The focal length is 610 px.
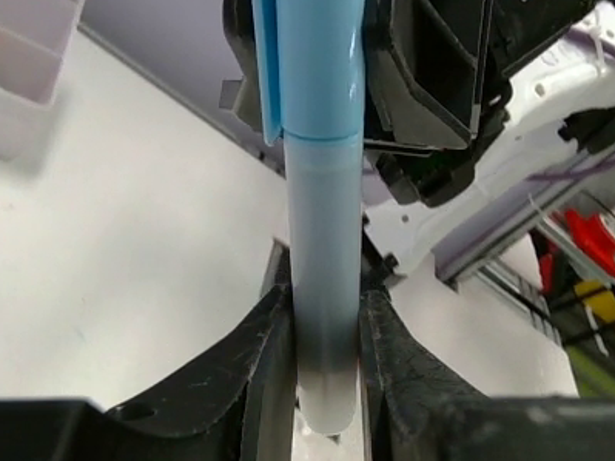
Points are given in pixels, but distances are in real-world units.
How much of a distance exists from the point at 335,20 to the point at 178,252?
1.704 ft

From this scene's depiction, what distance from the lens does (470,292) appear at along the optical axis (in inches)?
37.77

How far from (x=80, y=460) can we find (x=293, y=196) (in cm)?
9.4

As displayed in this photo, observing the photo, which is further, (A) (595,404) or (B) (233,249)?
(B) (233,249)

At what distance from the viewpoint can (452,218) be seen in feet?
1.717

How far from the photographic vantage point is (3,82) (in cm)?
53.1

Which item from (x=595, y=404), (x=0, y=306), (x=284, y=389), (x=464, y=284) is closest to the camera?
(x=595, y=404)

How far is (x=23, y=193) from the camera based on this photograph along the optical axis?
533mm

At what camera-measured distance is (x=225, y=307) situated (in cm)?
60.2

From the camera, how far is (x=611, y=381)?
3.363 meters

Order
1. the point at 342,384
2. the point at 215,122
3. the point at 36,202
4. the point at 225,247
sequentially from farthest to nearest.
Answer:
the point at 215,122, the point at 225,247, the point at 36,202, the point at 342,384

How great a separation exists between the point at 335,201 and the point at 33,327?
40.6 centimetres

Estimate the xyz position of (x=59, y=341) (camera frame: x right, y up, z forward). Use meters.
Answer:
(-0.187, -0.084, 0.469)

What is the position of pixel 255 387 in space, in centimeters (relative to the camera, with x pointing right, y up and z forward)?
(-0.7, -2.2, 8.7)

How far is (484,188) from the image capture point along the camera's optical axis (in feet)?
1.662

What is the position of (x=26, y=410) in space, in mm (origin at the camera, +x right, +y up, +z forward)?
(-16, -10, 36)

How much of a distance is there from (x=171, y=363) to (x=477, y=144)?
324 mm

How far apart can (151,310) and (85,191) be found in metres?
0.133

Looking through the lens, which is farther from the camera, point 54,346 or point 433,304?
point 433,304

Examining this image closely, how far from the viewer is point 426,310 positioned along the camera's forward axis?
836mm

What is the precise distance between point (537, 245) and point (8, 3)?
1114 mm

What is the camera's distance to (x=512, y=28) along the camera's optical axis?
0.246m

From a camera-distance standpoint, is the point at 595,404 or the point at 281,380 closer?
the point at 595,404
